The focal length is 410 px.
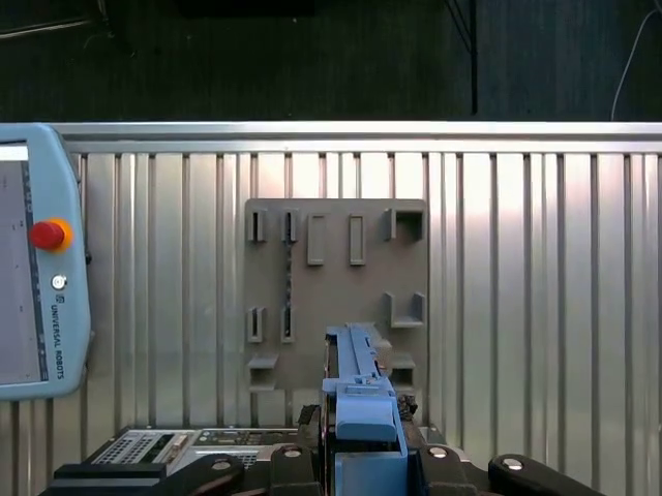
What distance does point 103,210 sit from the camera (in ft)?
1.540

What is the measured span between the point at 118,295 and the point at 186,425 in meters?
0.170

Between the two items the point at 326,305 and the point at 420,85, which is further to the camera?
the point at 420,85

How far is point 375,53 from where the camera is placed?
1.277 metres

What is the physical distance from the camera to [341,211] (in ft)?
1.510

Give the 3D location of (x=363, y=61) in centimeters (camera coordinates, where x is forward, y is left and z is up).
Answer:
(127.6, -10.1, 60.0)

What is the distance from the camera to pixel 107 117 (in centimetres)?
128.2

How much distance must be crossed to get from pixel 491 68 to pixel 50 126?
125.2cm

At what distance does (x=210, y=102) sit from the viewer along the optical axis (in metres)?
1.279

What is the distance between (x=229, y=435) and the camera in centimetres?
44.1

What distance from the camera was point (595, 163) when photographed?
18.77 inches

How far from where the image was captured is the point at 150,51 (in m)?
1.280

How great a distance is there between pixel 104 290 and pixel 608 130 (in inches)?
24.19

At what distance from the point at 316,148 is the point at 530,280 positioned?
29.2cm

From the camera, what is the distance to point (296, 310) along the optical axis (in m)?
0.460

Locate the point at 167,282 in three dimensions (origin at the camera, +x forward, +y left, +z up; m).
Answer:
(0.470, 0.189, -0.034)

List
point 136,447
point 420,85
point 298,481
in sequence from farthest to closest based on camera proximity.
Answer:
1. point 420,85
2. point 136,447
3. point 298,481

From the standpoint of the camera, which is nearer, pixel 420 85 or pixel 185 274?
pixel 185 274

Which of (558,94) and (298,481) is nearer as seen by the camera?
(298,481)

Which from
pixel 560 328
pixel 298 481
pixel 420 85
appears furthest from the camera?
pixel 420 85

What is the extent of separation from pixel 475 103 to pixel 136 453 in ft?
4.180

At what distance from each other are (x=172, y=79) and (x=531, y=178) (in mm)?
1184

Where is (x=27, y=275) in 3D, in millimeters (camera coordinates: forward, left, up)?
(434, 326, -24)
